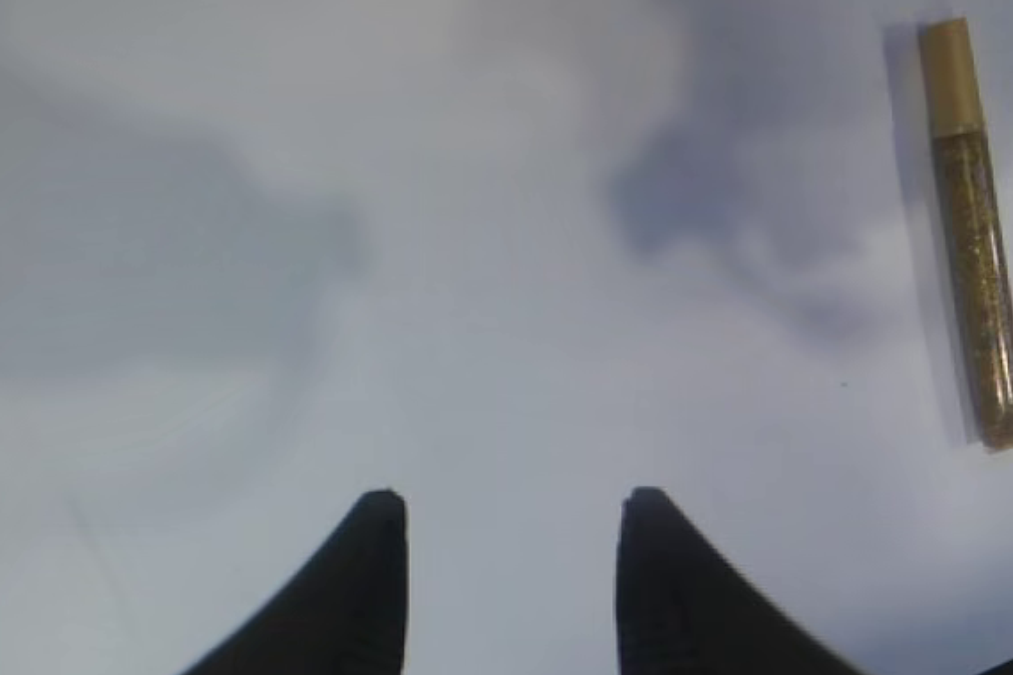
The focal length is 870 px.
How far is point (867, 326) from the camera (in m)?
0.27
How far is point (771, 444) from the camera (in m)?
0.27
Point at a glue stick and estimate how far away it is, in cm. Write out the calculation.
Pixel: (972, 235)
Endpoints: (941, 23), (1006, 447)
Apparent span = √((1006 - 941)² + (447 - 23)²) = 429 px
True span ≈ 12.7 cm
Distance from the camera = focal length · true span / apparent span = 870 · 12.7 / 429 = 25.8 cm
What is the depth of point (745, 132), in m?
0.25
